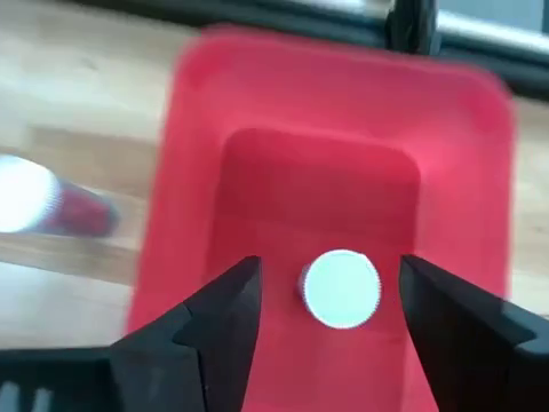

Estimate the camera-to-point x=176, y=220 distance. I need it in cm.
The depth is 16.4 centimeters.

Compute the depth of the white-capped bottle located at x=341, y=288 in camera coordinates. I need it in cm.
Close to 12.6 centimeters.

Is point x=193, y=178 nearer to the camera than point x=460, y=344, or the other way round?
Point x=460, y=344 sits closer.

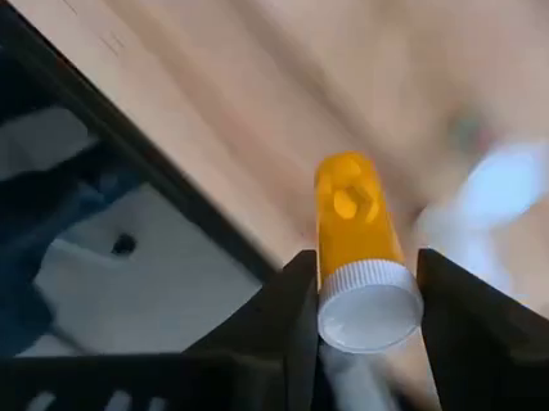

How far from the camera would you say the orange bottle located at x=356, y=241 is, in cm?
9.8 centimeters.

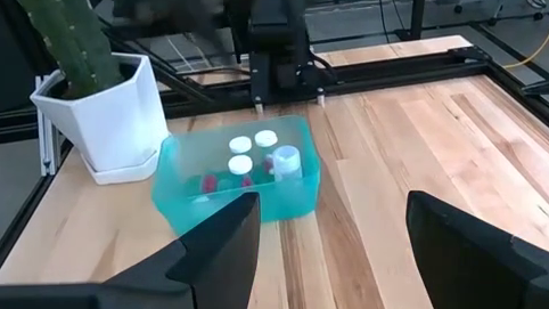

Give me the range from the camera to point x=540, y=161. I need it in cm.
The depth is 44.8 centimeters.

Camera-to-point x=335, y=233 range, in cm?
That's 40.8 centimeters.

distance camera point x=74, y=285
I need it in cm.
Close to 3.8 centimeters.

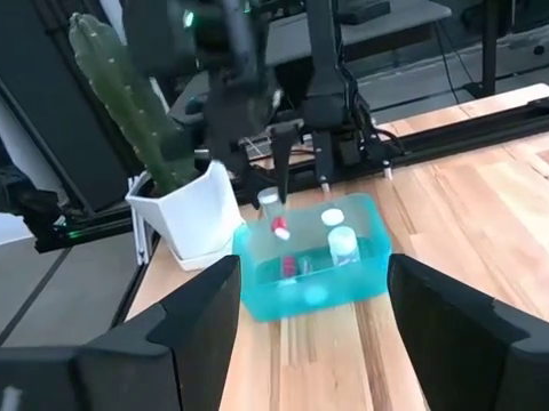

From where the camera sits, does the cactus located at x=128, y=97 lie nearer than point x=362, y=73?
yes

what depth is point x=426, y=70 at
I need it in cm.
Roughly 312.1 centimeters.

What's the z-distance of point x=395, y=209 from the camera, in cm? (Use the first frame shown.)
That's 19.9 centimeters.

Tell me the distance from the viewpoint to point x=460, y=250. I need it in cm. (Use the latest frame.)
It's about 43.6 centimeters away.

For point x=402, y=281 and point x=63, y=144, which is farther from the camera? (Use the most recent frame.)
Point x=63, y=144 is more distant.

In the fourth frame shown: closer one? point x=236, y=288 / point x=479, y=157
point x=236, y=288

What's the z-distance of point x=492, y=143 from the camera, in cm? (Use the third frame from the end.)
Roughly 19.9 centimeters.

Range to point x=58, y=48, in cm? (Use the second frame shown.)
23.3 centimeters, roughly.

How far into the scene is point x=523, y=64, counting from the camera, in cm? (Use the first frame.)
Maybe 20.5 centimeters.

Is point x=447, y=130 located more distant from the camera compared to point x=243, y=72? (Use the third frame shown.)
no

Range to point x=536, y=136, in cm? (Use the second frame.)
I'd estimate 19.2 centimeters.

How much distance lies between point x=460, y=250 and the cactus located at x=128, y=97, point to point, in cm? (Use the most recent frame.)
Approximately 44.1 centimeters.

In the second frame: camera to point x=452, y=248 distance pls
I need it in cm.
Close to 23.2 centimeters.

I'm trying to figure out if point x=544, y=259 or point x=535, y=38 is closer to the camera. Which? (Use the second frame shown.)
That's point x=535, y=38.

